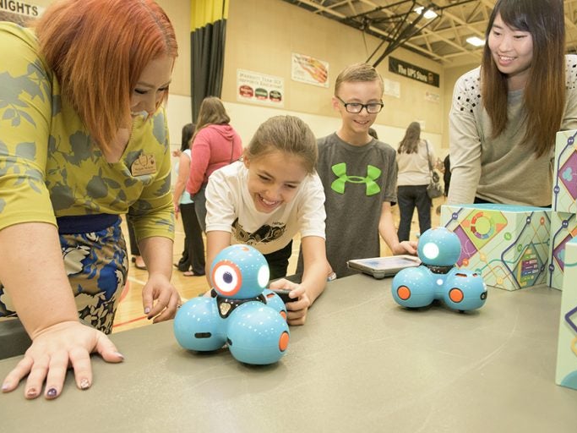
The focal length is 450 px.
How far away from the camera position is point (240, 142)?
8.61 ft

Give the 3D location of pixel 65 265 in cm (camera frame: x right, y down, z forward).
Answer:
(-38, 8, 77)

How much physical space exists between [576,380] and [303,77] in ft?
22.4

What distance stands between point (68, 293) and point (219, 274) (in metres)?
0.19

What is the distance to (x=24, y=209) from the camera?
55 centimetres

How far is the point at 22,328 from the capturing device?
631mm

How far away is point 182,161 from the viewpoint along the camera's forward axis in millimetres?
2929

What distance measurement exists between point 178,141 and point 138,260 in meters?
2.67

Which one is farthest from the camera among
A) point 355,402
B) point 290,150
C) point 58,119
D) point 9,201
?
point 290,150

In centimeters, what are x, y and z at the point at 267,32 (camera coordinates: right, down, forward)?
(-30, -262, 639)

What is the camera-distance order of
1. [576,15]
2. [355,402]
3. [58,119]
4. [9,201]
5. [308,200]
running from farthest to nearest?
[576,15], [308,200], [58,119], [9,201], [355,402]

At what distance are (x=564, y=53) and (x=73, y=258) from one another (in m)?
1.13

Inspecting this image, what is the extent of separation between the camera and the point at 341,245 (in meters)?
1.49

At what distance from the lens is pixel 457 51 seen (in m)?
9.61

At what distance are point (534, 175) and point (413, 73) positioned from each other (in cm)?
885

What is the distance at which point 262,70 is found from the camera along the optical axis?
632 cm

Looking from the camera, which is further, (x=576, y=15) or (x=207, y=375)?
(x=576, y=15)

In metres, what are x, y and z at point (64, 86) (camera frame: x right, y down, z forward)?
(-0.33, -0.19, 0.67)

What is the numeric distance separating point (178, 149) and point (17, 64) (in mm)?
5016

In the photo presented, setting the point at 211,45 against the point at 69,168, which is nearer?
the point at 69,168

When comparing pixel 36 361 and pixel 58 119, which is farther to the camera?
pixel 58 119

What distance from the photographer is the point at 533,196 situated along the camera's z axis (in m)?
1.13

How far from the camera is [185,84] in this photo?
5.56m
